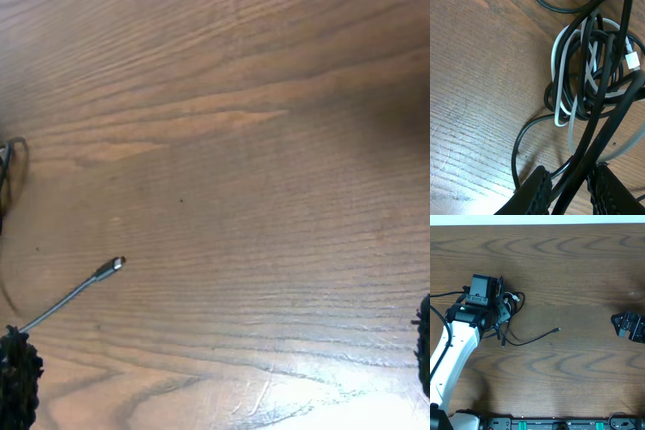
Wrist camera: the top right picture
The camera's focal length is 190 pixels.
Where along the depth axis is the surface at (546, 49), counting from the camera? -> Approximately 20.5 centimetres.
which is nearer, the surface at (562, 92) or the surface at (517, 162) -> The surface at (562, 92).
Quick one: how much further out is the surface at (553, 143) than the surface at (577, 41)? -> Approximately 3.1 centimetres.
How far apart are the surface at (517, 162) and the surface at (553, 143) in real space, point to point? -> Approximately 4.3 centimetres.
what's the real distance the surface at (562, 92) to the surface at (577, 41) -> Approximately 5.3 centimetres.
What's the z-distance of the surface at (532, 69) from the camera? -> Approximately 20.6 centimetres.
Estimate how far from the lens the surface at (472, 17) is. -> Approximately 19.8 centimetres.
